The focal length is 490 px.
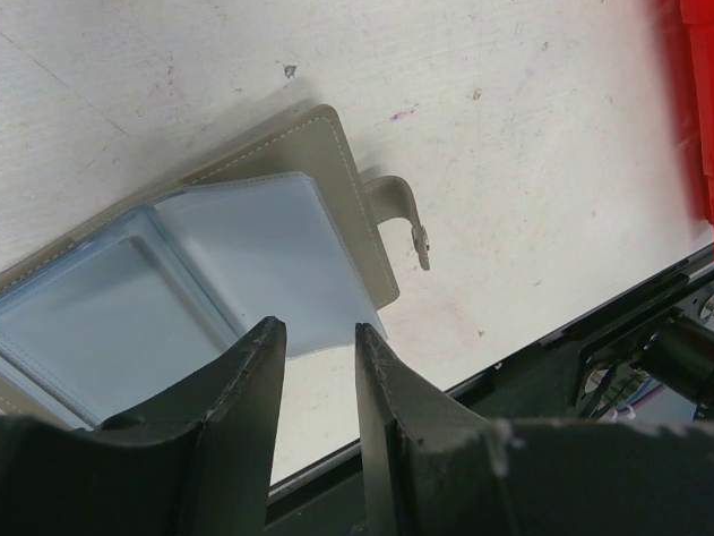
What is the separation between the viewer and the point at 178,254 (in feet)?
0.583

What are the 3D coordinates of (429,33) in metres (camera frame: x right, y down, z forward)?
(0.029, -0.094, 0.200)

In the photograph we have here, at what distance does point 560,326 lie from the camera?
377 mm

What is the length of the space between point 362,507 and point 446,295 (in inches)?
6.75

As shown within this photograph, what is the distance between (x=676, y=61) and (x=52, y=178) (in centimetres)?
33.1

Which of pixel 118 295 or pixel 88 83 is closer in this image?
pixel 88 83

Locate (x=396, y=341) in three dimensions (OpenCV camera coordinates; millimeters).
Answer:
(22, 42, 282)

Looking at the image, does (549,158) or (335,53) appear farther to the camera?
(549,158)

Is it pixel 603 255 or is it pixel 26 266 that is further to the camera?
pixel 603 255

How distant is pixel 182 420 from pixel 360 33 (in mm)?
160

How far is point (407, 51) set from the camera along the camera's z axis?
0.651ft

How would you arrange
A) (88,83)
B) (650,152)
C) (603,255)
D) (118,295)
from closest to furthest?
(88,83)
(118,295)
(650,152)
(603,255)

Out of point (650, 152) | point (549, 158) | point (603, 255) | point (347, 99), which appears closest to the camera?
point (347, 99)

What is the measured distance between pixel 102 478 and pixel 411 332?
0.250 meters

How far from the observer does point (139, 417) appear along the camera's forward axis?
0.240 feet

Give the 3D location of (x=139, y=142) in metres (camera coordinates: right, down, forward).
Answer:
(-0.073, -0.042, 0.161)

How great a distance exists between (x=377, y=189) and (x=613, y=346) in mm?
310

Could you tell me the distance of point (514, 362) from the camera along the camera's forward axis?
1.204 ft

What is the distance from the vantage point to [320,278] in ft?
0.615

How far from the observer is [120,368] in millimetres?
183

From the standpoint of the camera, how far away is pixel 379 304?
239mm

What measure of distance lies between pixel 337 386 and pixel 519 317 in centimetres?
14.2

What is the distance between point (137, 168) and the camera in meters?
0.164
